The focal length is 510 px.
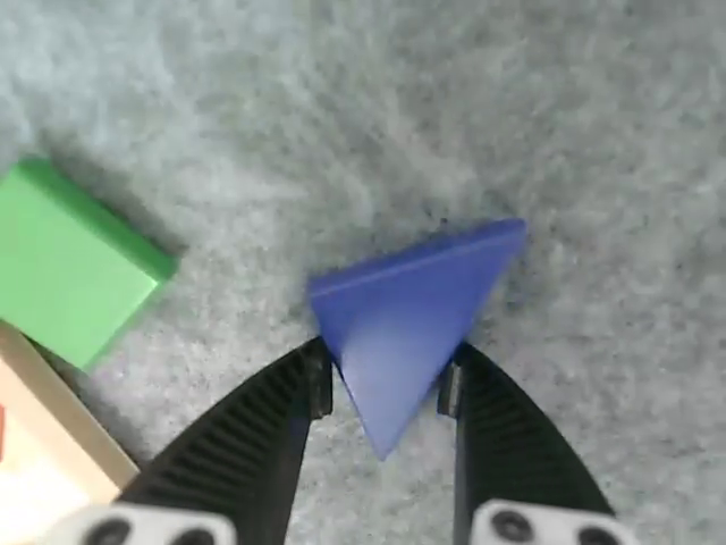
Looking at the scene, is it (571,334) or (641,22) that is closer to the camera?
(641,22)

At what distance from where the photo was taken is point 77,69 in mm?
95

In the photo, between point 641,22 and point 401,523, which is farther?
point 401,523

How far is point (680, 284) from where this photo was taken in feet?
0.355

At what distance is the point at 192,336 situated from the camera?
0.123m

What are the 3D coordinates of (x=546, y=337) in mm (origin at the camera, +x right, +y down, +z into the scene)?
(43, 16, 117)

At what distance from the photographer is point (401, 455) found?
137 mm

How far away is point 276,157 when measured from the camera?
0.329 feet

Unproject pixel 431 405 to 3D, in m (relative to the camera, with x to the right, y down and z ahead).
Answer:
(0.018, 0.034, 0.128)

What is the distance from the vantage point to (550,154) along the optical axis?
0.097 metres

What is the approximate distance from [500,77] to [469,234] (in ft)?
0.097

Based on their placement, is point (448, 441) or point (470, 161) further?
point (448, 441)

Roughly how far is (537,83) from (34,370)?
12.8 centimetres

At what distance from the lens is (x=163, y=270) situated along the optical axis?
0.110m

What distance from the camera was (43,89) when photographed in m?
0.097

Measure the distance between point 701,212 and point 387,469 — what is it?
96 millimetres

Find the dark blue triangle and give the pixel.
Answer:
(414,302)

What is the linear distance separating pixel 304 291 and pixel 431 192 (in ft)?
0.117
